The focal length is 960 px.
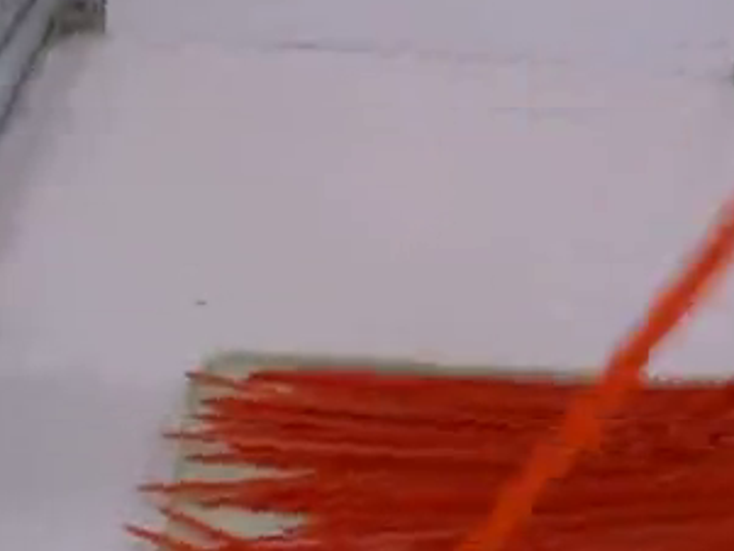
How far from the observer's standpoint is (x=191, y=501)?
1.624 feet

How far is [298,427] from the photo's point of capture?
0.535 meters

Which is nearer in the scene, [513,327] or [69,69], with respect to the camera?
[513,327]

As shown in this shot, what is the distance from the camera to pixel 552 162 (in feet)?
2.567

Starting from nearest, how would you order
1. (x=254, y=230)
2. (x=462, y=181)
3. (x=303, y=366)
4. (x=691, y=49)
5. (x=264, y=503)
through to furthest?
1. (x=264, y=503)
2. (x=303, y=366)
3. (x=254, y=230)
4. (x=462, y=181)
5. (x=691, y=49)

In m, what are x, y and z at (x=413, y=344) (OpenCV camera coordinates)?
(0.029, 0.042, 0.600)

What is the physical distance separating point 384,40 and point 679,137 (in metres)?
0.285

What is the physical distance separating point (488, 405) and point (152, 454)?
189mm

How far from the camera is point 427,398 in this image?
55.9cm

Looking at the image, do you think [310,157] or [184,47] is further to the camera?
[184,47]

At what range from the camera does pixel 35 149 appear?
717 mm

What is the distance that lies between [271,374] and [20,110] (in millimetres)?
348

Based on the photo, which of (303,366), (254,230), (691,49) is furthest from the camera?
(691,49)

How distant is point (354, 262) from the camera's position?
0.654 meters

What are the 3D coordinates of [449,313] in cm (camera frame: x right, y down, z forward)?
(5.4, 2.4, 62.5)

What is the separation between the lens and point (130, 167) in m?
0.714

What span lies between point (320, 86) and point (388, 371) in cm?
34.4

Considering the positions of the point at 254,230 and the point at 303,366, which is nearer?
the point at 303,366

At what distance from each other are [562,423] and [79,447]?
0.874 feet

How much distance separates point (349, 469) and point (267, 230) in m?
0.214

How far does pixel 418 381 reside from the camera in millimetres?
569

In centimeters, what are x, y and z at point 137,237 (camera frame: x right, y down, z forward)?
(-15.5, -2.6, 65.1)

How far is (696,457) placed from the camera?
21.35 inches
